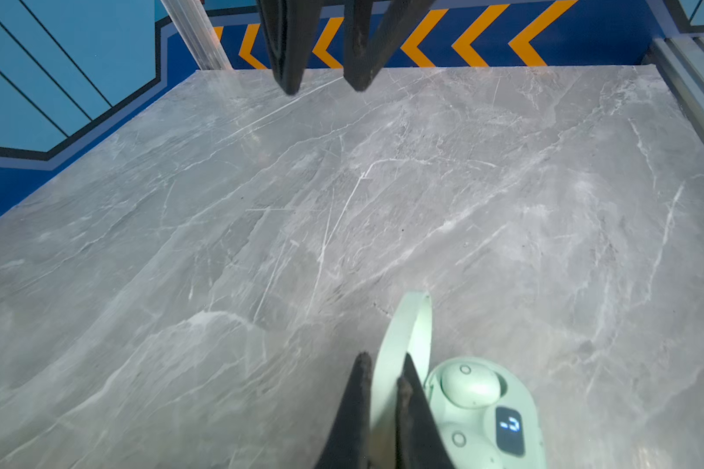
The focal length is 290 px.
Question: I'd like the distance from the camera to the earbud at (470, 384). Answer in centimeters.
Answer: The depth is 10.6 cm.

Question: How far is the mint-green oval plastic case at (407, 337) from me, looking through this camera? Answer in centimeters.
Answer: It's about 9.2 cm away.

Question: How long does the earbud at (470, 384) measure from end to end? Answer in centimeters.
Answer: Maybe 2.2 cm.

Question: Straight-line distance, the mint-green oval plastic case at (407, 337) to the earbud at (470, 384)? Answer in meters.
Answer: Just about 0.035 m.

